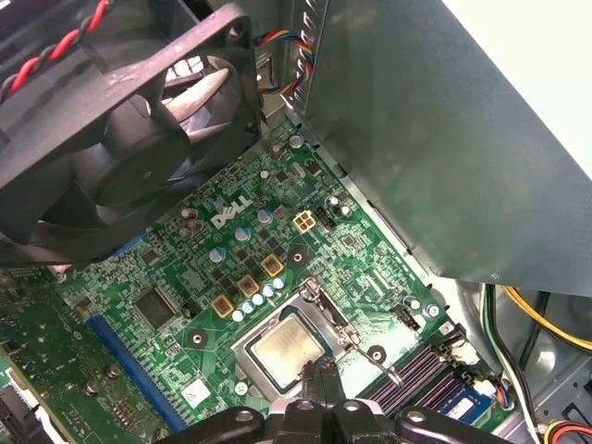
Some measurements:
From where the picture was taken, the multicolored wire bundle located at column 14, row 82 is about 7 centimetres away.
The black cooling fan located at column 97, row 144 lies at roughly 10 centimetres from the camera.
